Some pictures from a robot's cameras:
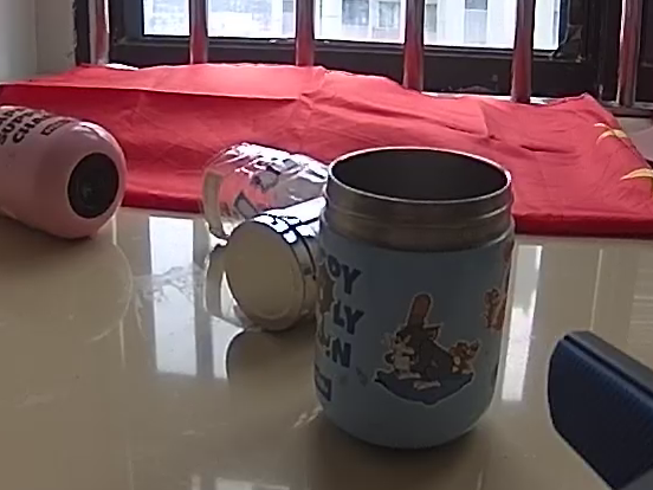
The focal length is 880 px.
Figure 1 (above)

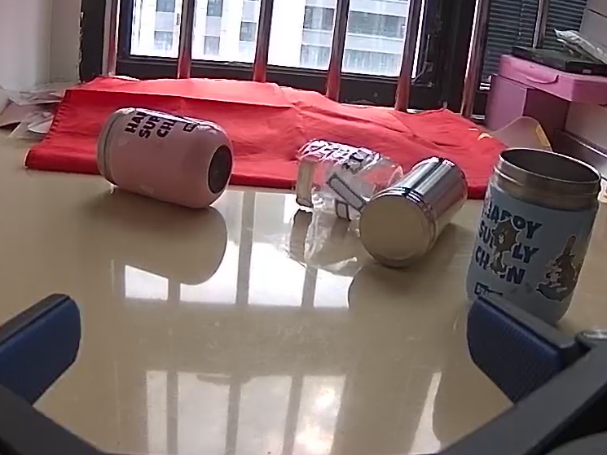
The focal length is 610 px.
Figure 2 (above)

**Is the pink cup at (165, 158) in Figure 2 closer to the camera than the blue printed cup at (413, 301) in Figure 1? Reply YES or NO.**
NO

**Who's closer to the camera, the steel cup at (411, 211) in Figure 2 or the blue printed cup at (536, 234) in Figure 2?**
the blue printed cup

